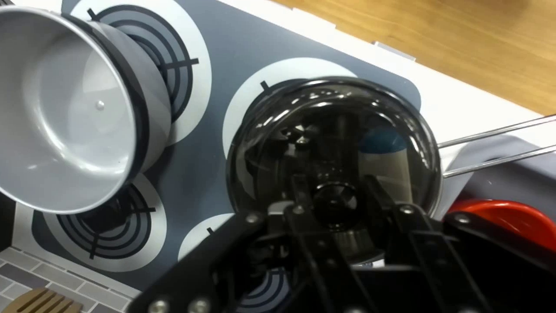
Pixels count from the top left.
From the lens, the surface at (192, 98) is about 23 cm away.
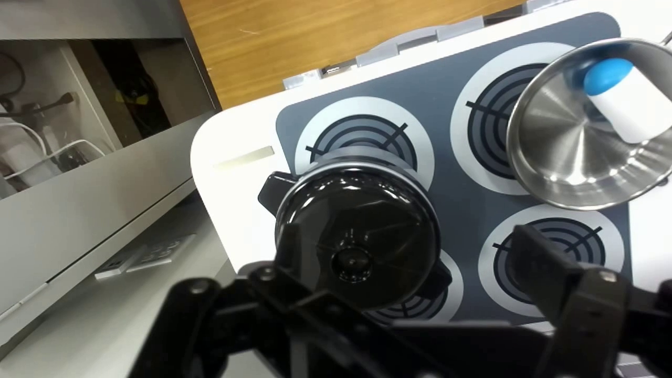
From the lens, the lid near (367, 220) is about 26 cm away.
